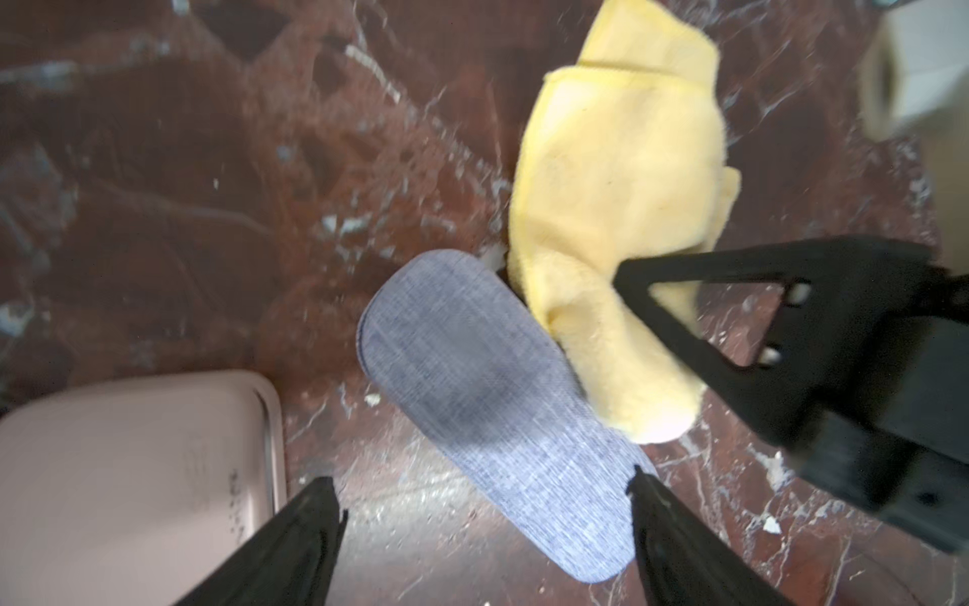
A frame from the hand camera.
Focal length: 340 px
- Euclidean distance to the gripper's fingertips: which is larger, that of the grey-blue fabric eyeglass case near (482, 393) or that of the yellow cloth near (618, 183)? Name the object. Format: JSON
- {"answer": "yellow cloth"}
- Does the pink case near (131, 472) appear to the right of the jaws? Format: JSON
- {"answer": false}
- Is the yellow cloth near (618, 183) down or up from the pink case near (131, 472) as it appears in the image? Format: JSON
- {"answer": "up"}
